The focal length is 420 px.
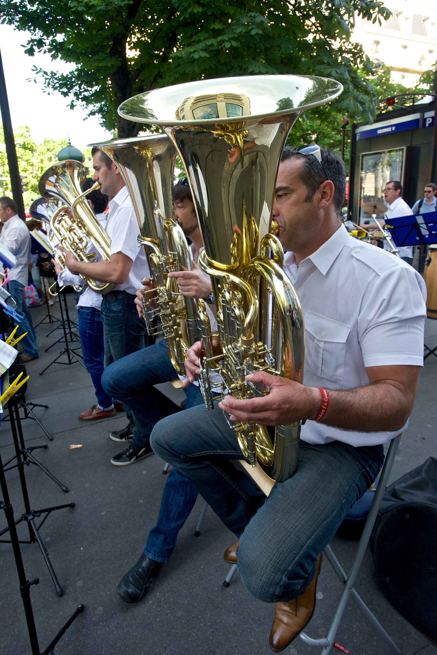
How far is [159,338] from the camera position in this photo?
5.47 metres

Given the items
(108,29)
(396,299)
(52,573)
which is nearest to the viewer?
(396,299)

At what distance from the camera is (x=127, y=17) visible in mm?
4910

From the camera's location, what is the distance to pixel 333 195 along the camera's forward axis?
1.62 metres

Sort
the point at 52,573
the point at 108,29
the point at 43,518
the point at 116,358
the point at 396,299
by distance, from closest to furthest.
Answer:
1. the point at 396,299
2. the point at 52,573
3. the point at 43,518
4. the point at 116,358
5. the point at 108,29

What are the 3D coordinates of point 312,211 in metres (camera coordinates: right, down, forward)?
(0.35, -0.44, 1.59)

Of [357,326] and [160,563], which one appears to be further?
[160,563]

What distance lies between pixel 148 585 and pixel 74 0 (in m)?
5.29

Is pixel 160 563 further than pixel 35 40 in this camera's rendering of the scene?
No

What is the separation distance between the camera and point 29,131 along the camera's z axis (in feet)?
72.8

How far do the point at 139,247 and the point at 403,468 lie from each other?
219cm

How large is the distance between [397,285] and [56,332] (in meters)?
6.11

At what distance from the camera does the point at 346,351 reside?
4.91 ft

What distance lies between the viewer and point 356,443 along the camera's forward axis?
4.83 feet

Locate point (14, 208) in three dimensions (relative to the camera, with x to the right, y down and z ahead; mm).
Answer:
(-2582, -1506, 5336)

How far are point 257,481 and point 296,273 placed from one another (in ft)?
2.63

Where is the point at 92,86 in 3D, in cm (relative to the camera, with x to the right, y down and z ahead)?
(-176, -337, 589)

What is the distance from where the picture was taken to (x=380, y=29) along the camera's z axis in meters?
47.0

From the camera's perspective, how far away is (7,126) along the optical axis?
5.63 meters

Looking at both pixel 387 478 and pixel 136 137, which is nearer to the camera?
pixel 387 478

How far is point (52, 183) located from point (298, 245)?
8.47 feet

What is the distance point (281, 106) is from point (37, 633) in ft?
7.33

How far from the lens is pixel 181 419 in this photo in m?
1.84
